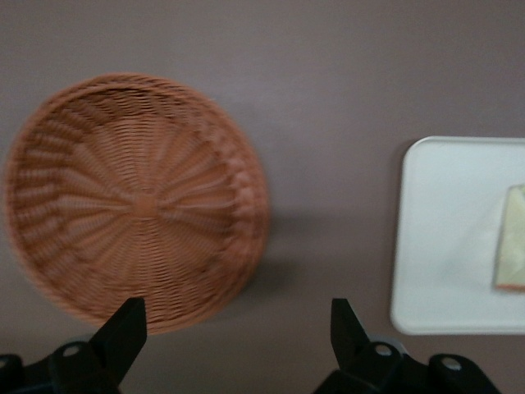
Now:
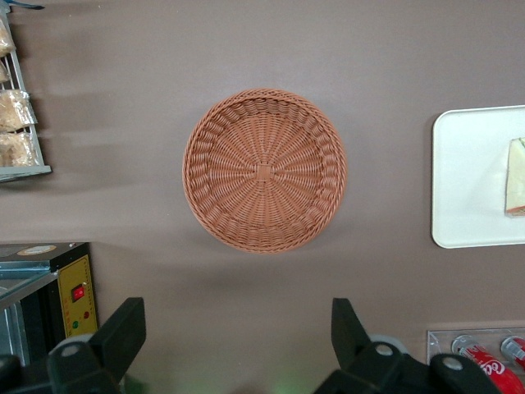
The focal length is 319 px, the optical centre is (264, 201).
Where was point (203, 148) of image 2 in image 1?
[46, 161]
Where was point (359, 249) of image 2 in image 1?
[287, 326]
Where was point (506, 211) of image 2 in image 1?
[496, 286]
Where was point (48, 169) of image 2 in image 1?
out of view
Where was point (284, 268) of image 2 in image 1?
[174, 346]
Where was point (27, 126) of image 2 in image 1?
out of view
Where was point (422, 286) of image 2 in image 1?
hidden
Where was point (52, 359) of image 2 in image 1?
on the gripper
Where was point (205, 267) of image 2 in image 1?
[53, 339]
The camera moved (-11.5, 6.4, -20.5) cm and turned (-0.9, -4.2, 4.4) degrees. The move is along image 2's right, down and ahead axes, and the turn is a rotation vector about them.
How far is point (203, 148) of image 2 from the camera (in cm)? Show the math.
Match in image 1: (46, 161)
Lens distortion: small
Without the rotation = (46, 161) rotated by (0.9, 4.2, -4.4) degrees = (76, 173)
Shift in x = 76 − 203 = -127 px
Pixels from centre = 76 − 264 = -188 px
Depth = (focal length × move right − pixels from centre × move ahead) / shift = (319 × (-11.5) − (-188) × (-20.5)) / (-127) = (-3668.5 − 3854) / (-127) = -7522.5 / (-127) = 59.2 cm
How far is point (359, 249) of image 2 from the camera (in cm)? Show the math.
Match in image 1: (287, 326)
Lens distortion: small
Without the rotation = (287, 326) rotated by (0.9, 4.2, -4.4) degrees = (320, 318)
Shift in y = 318 − 249 = 69 px
Pixels from centre = 318 − 201 = 117 px
Depth = (focal length × move down − pixels from centre × move ahead) / shift = (319 × 6.4 − 117 × (-20.5)) / 69 = (2041.6 − (-2398.5)) / 69 = 4440.1 / 69 = 64.3 cm
